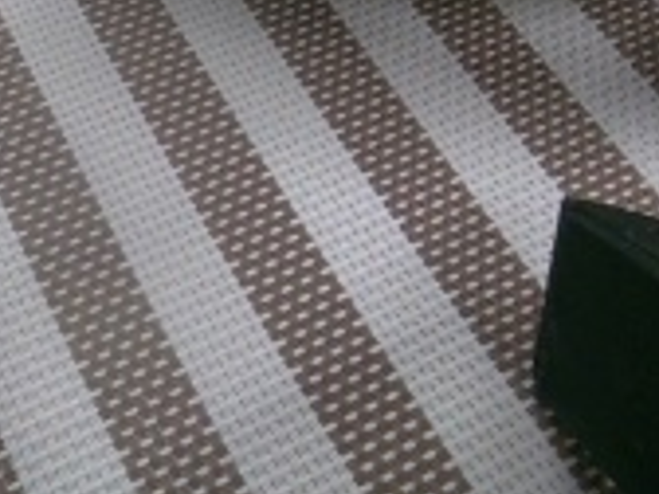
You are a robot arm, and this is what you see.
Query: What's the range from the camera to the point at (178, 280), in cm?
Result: About 10.7 centimeters.
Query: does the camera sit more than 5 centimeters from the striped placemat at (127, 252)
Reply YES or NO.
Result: YES.
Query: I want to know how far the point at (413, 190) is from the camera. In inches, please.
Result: Estimated at 4.7 inches.
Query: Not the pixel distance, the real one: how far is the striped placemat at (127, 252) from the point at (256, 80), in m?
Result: About 0.033 meters.
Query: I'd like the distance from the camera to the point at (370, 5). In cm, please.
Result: The camera is 13.2 centimeters from the point at (370, 5).
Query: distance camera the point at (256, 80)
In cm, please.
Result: I'd say 12.2 centimeters.
